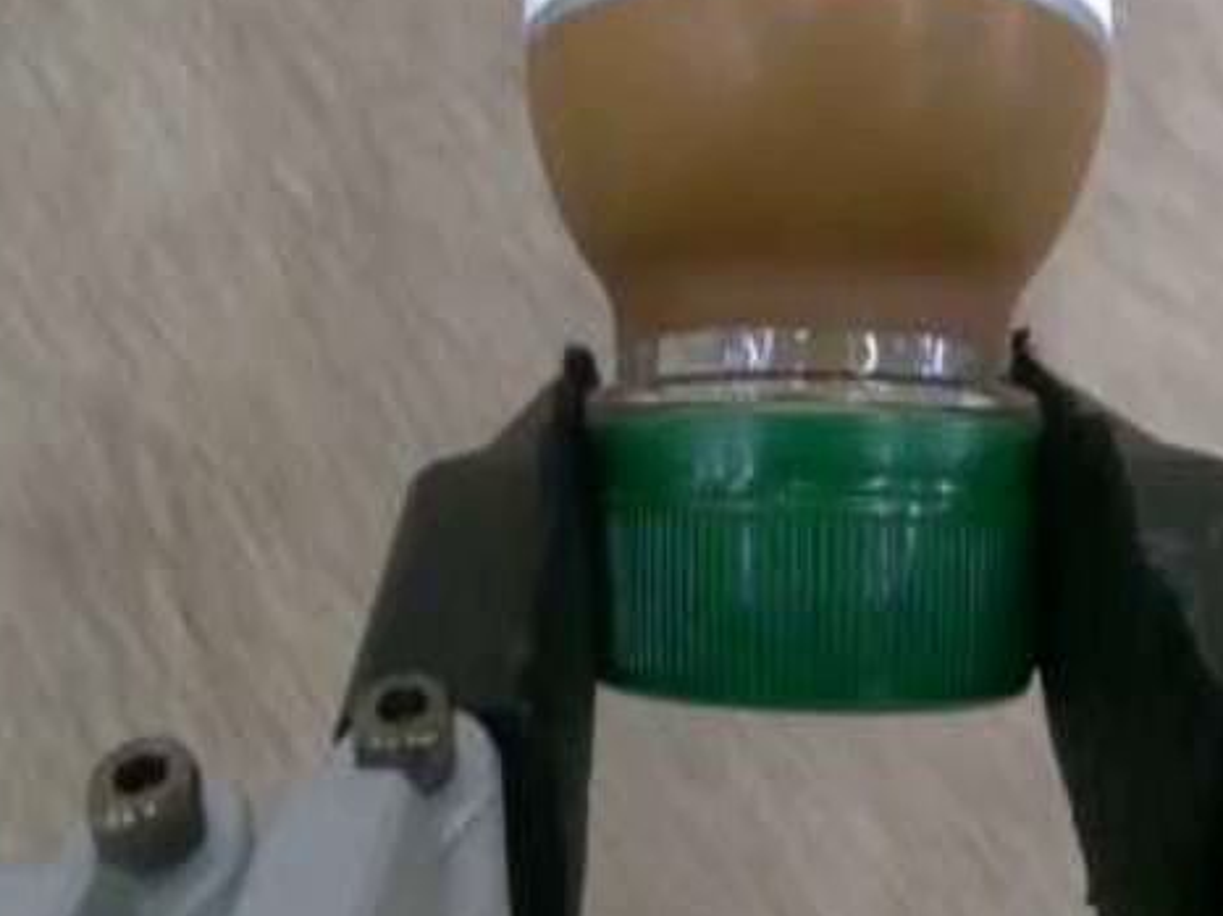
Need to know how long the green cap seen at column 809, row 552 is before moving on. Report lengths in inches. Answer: 1.5 inches
